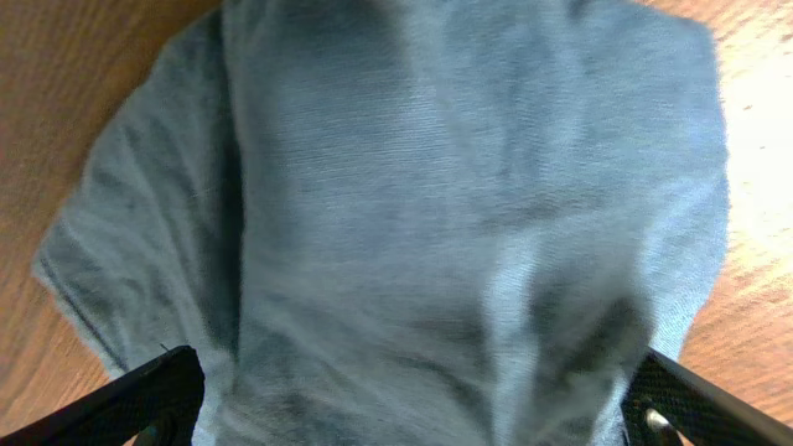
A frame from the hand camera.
<question>Looking at this frame, how far are the fingertips from the garment at pixel (394, 208)?</question>
<answer>About 39 millimeters from the garment at pixel (394, 208).</answer>
